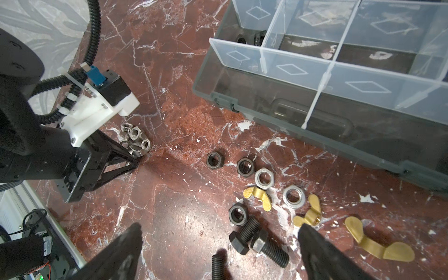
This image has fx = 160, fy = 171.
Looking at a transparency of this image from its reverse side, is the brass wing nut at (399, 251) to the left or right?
left

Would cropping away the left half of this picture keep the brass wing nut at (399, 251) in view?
yes

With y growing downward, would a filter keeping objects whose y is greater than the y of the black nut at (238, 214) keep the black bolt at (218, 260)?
yes

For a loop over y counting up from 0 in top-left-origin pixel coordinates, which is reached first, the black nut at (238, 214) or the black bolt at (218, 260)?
the black nut

